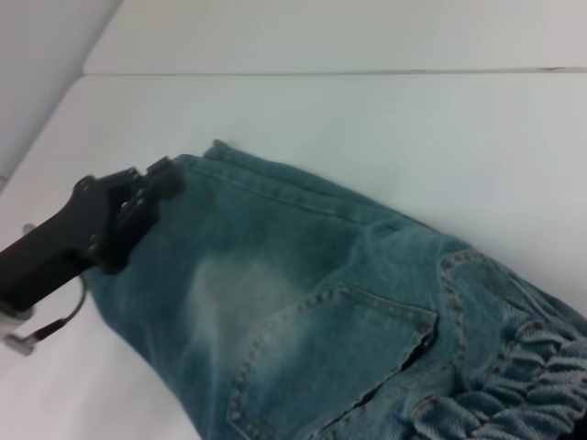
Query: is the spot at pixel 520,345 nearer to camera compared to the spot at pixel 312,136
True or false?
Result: true
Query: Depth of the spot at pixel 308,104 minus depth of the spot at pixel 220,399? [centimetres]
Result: 12.3 centimeters
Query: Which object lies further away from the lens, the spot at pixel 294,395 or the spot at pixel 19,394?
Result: the spot at pixel 19,394
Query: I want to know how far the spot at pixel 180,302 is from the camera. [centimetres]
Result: 47.6 centimeters
